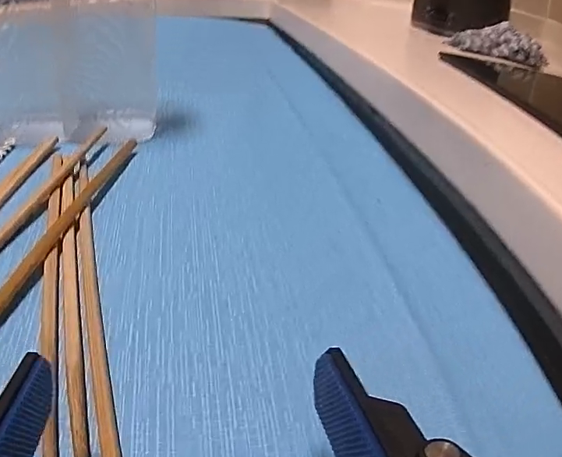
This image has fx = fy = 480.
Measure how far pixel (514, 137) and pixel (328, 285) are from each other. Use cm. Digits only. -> 16.2
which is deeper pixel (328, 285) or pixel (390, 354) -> pixel (328, 285)
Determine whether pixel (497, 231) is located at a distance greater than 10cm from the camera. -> Yes
